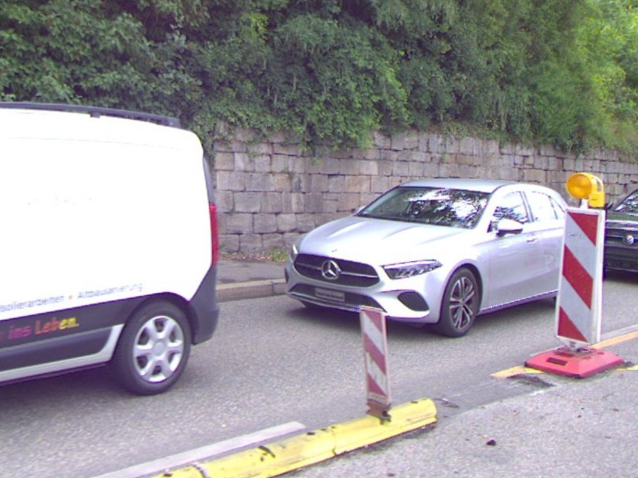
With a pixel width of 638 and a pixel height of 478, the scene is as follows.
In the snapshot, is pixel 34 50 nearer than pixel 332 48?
Yes

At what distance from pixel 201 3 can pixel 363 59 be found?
2.94 metres

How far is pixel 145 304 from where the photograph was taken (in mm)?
5021

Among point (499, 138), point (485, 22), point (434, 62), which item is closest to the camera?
point (434, 62)

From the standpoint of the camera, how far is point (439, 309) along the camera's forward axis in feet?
25.0

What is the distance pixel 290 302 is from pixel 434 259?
5.47 feet

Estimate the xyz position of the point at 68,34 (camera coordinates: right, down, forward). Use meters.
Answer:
(-3.06, -2.43, 9.00)

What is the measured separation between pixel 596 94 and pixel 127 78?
1420 centimetres

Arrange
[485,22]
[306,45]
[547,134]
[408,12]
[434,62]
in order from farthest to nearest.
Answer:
[547,134], [485,22], [434,62], [408,12], [306,45]

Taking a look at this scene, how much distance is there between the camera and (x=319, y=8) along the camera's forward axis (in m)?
12.7

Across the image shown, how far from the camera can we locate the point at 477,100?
1635cm

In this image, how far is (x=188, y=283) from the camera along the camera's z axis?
5178 mm

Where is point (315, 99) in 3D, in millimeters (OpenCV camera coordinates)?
(-75, -2078, 12057)

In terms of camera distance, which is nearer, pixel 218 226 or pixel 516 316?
pixel 218 226

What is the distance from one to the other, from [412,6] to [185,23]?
5.11 metres

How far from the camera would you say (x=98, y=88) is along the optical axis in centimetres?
975

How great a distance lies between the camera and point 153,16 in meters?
10.8

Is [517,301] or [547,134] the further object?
[547,134]

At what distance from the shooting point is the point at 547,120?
60.3 feet

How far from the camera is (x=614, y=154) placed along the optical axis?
22260 millimetres

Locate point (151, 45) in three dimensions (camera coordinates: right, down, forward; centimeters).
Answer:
(-233, -260, 1041)

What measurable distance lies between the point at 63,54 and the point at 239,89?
2.94 meters

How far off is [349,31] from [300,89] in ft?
4.82
